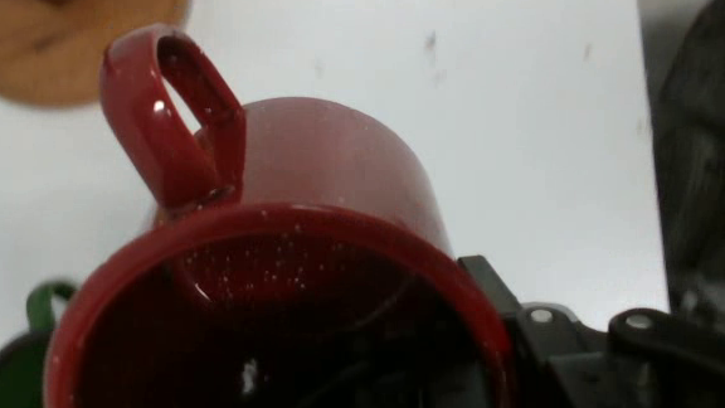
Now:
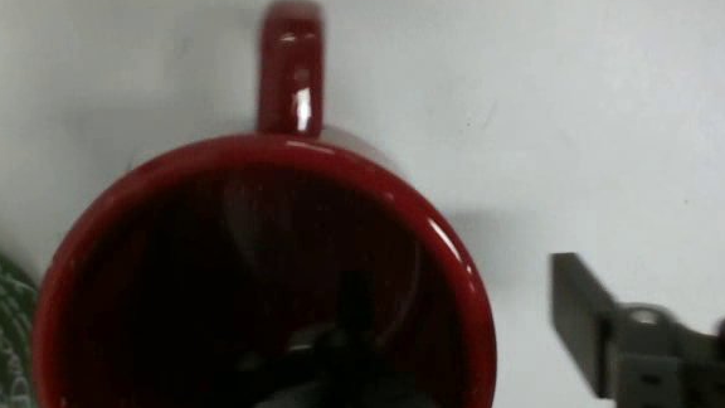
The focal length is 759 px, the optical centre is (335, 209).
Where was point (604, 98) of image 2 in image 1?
[530, 290]
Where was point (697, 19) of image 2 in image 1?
[586, 248]
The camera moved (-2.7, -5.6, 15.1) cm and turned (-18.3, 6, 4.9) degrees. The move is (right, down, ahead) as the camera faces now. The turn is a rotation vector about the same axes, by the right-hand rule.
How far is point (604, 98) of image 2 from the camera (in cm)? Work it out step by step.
Same point in image 1: (530, 290)
Lens distortion: small
Without the rotation = (530, 290) rotated by (18.3, -6, -4.9) degrees = (445, 32)
Disparity in x = 445 - 604 = -159 px
Pixels from centre = 445 - 335 = 110 px
Depth = (focal length * move right - pixels from centre * move ahead) / disparity = (759 * (-2.7) - 110 * 15.1) / (-159) = (-2049.3 - 1661) / (-159) = -3710.3 / (-159) = 23.3 cm
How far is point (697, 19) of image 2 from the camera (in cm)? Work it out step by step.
Same point in image 1: (586, 248)
Lens distortion: small
Without the rotation = (586, 248) rotated by (18.3, -6, -4.9) degrees = (500, -16)
Disparity in x = 500 - 697 = -197 px
Pixels from centre = 500 - 335 = 165 px
Depth = (focal length * move right - pixels from centre * move ahead) / disparity = (759 * (-2.7) - 165 * 15.1) / (-197) = (-2049.3 - 2491.5) / (-197) = -4540.8 / (-197) = 23.0 cm
